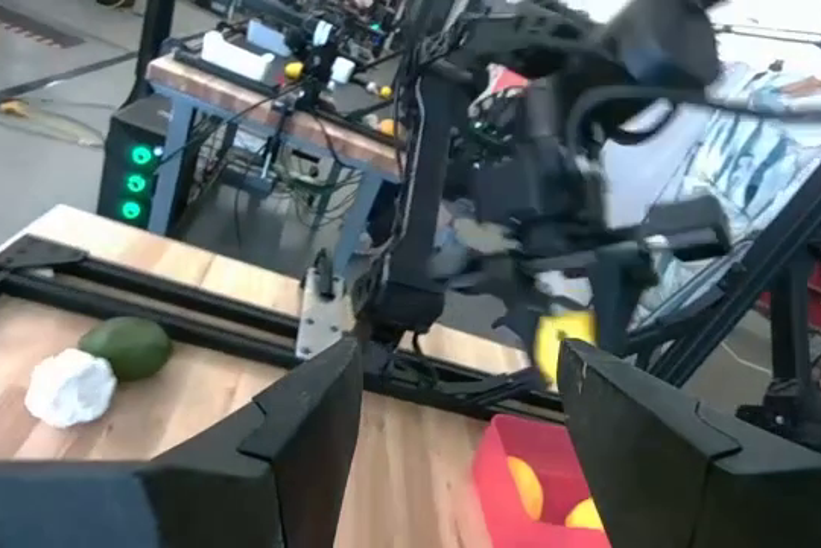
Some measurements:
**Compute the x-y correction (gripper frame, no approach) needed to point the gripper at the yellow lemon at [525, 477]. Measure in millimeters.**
right: 94 mm, down: 305 mm

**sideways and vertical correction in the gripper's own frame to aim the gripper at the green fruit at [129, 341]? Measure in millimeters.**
left: 266 mm, down: 142 mm

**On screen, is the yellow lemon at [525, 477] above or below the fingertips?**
below

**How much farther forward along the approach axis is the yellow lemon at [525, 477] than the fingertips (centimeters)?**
30.4 cm

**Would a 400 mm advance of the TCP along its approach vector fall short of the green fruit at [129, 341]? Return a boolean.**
false

